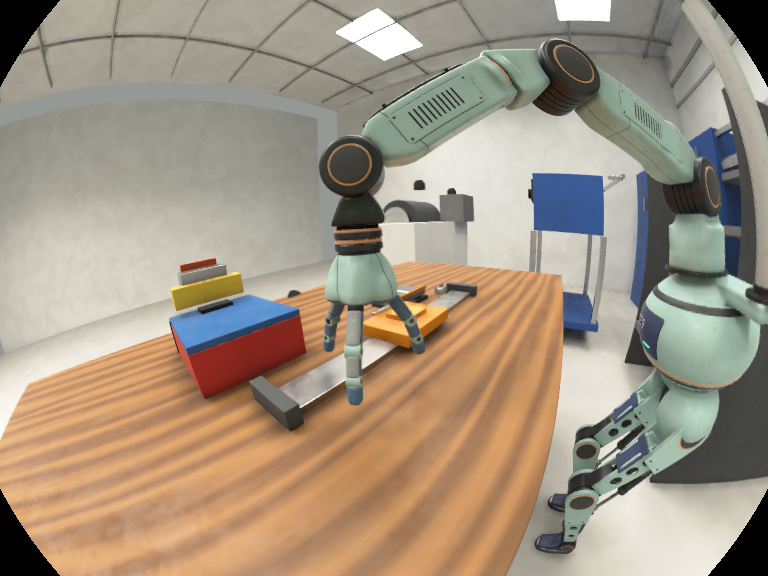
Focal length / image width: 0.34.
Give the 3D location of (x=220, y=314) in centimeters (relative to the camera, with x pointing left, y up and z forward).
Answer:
(32.8, -5.3, 45.2)

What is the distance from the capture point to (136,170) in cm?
305.0

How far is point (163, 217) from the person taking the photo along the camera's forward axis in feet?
12.331

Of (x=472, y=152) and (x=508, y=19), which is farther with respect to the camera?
(x=472, y=152)

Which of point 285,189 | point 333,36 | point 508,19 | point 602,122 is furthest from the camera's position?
point 285,189

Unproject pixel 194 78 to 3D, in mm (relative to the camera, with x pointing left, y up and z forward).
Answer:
(3462, 3828, 2748)

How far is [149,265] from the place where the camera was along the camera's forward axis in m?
3.655

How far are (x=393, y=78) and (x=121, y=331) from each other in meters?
6.703

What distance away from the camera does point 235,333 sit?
36.5 centimetres

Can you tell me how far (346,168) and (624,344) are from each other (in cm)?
271.1

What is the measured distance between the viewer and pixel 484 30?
2.413 metres

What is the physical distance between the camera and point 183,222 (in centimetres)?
413.8

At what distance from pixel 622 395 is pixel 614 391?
6.9 centimetres

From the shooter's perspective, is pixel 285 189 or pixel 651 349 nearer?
pixel 651 349

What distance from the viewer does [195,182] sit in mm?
4174

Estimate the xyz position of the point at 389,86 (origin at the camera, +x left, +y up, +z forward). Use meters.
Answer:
(-0.122, 4.461, 4.586)

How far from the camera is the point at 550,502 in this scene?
0.622m

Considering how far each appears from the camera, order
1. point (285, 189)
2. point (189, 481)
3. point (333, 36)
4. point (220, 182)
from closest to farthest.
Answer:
point (189, 481), point (333, 36), point (220, 182), point (285, 189)

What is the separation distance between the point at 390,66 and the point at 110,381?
5.699 meters

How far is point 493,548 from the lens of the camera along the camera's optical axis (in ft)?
0.399

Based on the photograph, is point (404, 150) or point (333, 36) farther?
point (333, 36)

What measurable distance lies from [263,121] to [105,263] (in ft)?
15.876

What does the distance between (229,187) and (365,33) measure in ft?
13.775
